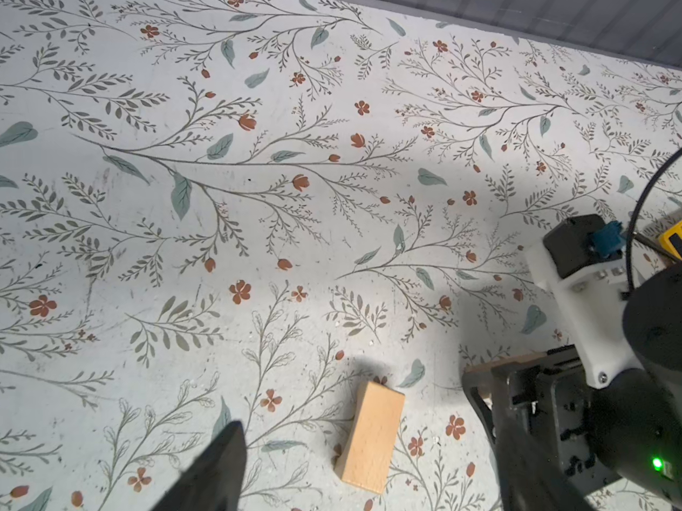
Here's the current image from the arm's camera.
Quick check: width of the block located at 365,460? Looks like 2.9 cm.
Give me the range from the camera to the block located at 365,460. The depth is 24.0 cm.
